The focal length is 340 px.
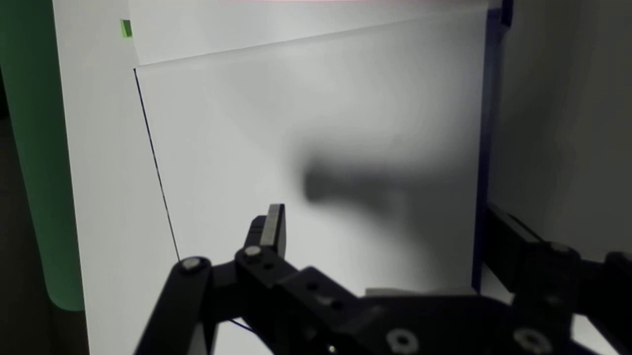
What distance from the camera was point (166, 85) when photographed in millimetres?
264

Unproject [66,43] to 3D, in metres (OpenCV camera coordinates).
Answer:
(-0.280, -0.154, 0.388)

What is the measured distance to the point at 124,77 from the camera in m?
0.322

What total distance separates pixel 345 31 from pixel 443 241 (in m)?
0.116

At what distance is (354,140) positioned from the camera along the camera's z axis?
7.18 inches

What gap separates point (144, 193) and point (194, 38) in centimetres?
16.7

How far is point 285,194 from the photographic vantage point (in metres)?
0.218

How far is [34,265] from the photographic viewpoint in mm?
1813

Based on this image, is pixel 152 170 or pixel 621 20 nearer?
pixel 621 20

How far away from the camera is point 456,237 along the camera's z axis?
16.0 cm

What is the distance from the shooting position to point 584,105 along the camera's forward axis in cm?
12.7

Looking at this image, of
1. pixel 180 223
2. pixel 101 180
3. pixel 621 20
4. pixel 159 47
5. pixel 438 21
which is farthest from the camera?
pixel 101 180

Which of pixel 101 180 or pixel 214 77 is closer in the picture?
pixel 214 77

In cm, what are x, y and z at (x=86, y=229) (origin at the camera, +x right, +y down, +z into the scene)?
(-29.1, 6.8, 43.8)

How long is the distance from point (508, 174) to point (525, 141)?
1.5 cm

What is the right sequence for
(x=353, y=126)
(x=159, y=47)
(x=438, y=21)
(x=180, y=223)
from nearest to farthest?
(x=438, y=21) < (x=353, y=126) < (x=159, y=47) < (x=180, y=223)

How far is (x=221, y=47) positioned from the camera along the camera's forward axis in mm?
225

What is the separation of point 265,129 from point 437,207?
0.377ft

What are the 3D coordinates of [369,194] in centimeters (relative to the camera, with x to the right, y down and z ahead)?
(3.2, 0.9, 18.3)

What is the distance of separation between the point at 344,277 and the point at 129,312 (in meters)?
0.317

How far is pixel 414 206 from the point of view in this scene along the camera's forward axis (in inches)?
6.67

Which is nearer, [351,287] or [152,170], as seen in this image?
[351,287]

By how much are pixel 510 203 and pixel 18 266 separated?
7.610 feet
